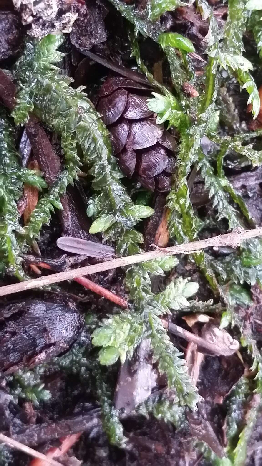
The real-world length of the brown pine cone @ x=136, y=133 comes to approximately 19 millimetres.
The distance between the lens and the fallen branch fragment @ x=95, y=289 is 73 millimetres.
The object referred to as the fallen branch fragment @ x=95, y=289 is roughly 16 millimetres long.
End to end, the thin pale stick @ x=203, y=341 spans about 12 millimetres.
